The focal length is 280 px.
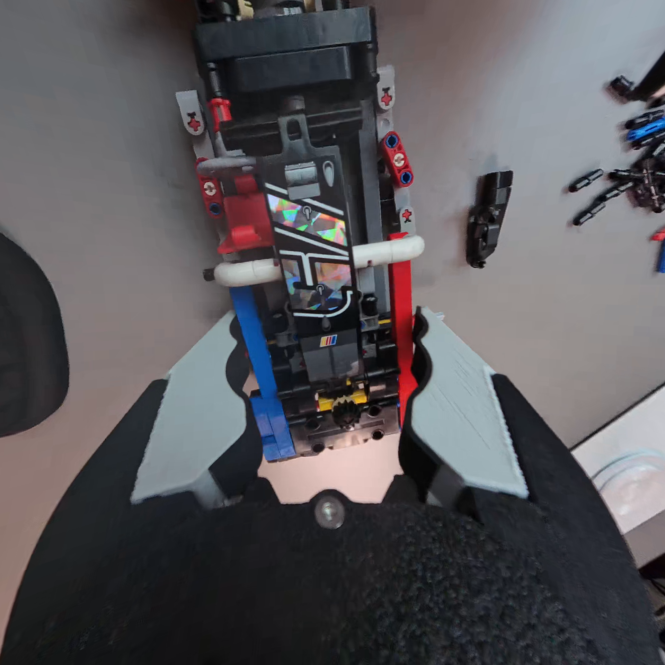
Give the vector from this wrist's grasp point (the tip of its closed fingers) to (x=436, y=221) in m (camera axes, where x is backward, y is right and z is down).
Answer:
(-0.004, 0.059, -0.048)

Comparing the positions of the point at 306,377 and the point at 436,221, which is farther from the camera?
the point at 436,221

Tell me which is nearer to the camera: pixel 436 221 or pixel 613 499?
pixel 436 221

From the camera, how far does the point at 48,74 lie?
11.4 centimetres

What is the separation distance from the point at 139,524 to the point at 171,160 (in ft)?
0.477

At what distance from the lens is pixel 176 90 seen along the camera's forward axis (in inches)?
4.77

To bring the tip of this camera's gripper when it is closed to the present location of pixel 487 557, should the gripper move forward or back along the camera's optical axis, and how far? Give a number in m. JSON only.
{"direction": "back", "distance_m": 0.107}

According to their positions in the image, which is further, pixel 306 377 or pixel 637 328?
pixel 637 328

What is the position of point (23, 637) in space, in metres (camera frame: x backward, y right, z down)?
(-0.041, -0.045, 0.045)

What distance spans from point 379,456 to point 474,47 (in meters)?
0.250

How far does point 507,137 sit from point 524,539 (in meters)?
0.177

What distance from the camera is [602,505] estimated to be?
0.057 metres

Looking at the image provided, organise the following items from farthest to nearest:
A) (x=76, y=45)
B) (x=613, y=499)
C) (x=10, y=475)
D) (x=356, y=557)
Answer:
1. (x=613, y=499)
2. (x=10, y=475)
3. (x=76, y=45)
4. (x=356, y=557)

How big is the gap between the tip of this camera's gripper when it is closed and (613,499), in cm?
33.3

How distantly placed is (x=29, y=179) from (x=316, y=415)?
6.66 inches

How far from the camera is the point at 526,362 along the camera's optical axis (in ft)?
0.668

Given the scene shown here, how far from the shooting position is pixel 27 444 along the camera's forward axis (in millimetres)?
178

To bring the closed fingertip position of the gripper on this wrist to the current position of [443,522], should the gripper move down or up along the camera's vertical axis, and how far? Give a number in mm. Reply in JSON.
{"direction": "down", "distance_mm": 49}

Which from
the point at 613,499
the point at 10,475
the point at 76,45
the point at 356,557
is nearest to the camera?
the point at 356,557

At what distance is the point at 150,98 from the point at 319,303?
0.394ft

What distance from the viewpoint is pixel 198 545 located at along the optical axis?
1.85 inches

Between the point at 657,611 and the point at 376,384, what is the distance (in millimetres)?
2301

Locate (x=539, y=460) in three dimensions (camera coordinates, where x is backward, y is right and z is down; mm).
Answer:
(-65, 48, 30)

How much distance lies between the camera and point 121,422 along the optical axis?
0.241ft

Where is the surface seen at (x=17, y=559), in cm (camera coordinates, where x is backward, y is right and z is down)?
(-21.6, -24.4, 17.6)

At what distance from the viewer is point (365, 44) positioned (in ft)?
0.282

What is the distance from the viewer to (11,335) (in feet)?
0.443
